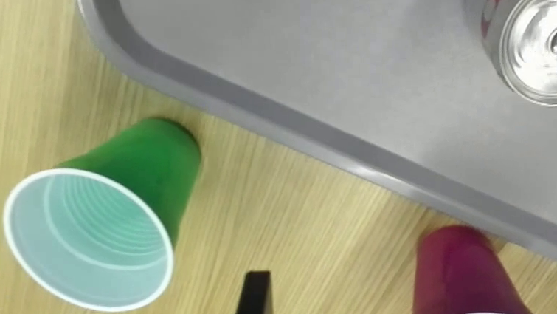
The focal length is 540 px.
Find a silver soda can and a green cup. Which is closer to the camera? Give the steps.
Silver soda can: pixel (552, 15), depth ≈ 22.0 cm
Green cup: pixel (93, 213), depth ≈ 34.9 cm
Comparison: 22.0 < 34.9
Closer to the camera: silver soda can
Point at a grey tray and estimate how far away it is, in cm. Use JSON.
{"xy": [329, 55], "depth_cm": 33.9}
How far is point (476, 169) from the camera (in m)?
0.370
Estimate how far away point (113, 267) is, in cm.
33.9
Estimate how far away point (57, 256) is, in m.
0.323
